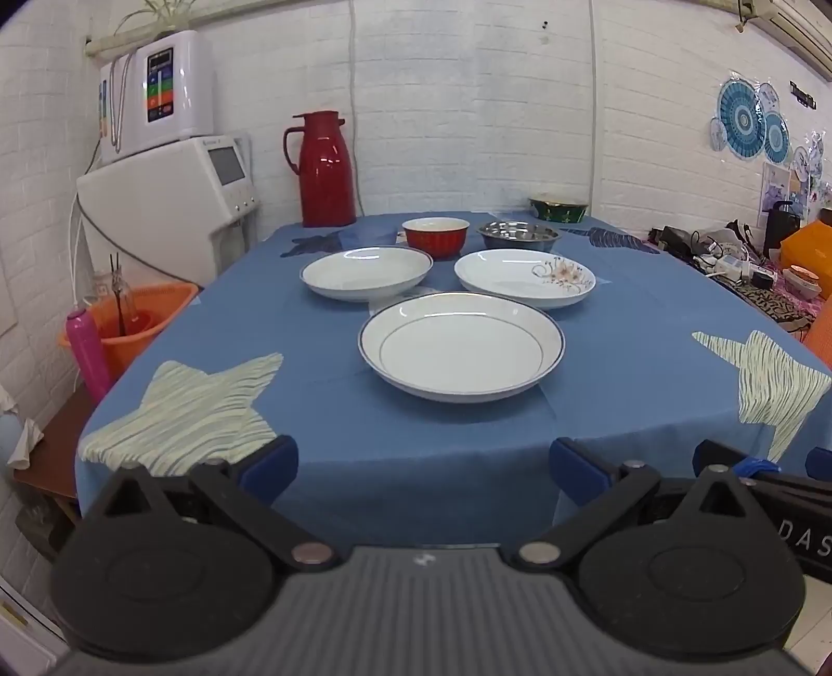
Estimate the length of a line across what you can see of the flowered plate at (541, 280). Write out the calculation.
Real size ≈ 17.5 cm
Edge pixels: (459, 259), (589, 292)
Size in pixels = sqrt((589 - 459)^2 + (292 - 259)^2) = 134 px
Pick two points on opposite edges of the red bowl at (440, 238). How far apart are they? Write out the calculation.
Real size ≈ 9.2 cm
Edge pixels: (406, 237), (465, 237)
Size in pixels = 465 - 406 = 59 px
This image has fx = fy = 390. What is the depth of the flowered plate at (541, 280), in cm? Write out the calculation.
Depth = focal length * real size / size in pixels = 390 * 17.5 / 134 = 50.9 cm
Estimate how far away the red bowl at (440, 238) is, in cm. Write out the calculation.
Depth = focal length * real size / size in pixels = 390 * 9.2 / 59 = 60.8 cm
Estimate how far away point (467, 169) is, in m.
0.965
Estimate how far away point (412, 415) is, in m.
0.283
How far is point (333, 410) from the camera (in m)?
0.289
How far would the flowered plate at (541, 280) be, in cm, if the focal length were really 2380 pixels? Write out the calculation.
Depth = focal length * real size / size in pixels = 2380 * 17.5 / 134 = 310.8 cm
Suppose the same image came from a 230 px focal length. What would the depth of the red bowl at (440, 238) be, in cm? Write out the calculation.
Depth = focal length * real size / size in pixels = 230 * 9.2 / 59 = 35.9 cm
